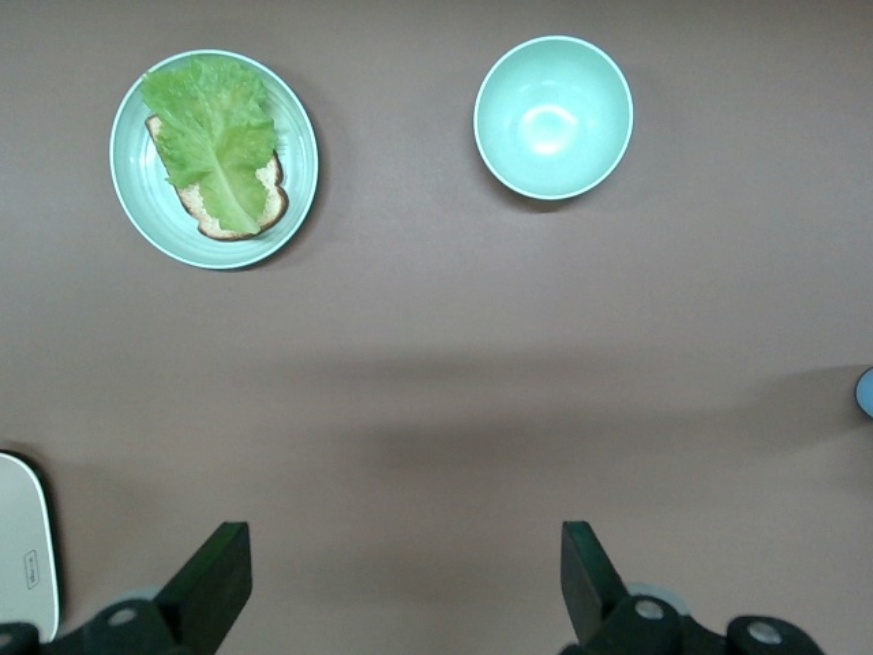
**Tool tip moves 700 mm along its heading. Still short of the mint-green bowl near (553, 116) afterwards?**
no

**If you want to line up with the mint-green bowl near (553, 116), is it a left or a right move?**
right

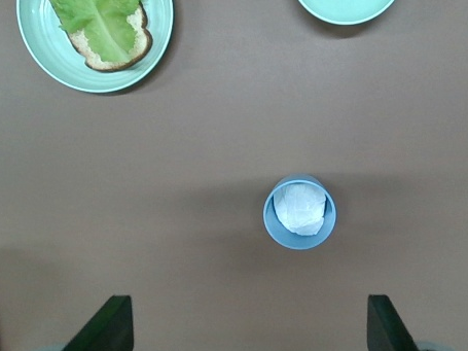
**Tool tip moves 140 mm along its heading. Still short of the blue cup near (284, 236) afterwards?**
yes

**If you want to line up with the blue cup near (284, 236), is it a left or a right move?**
right

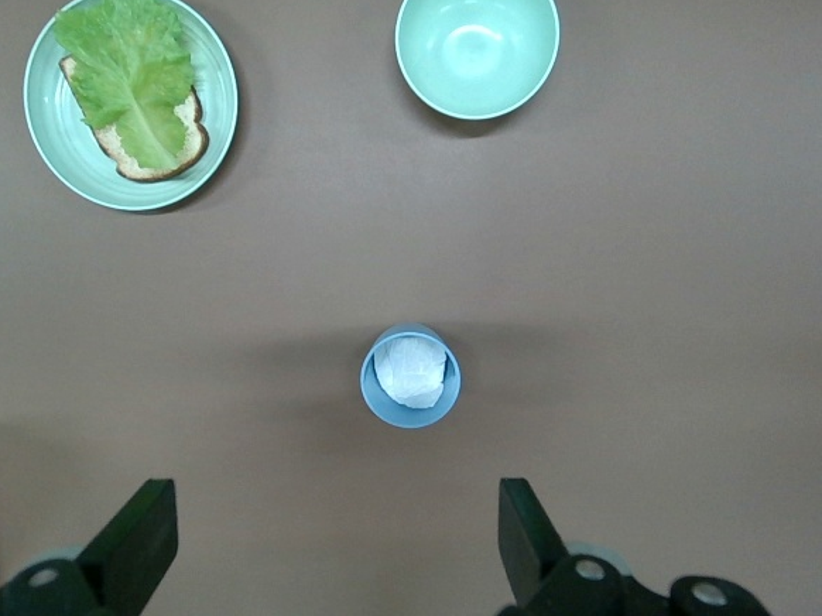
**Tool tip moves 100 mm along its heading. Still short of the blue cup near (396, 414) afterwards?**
yes

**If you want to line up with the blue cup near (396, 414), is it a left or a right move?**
right

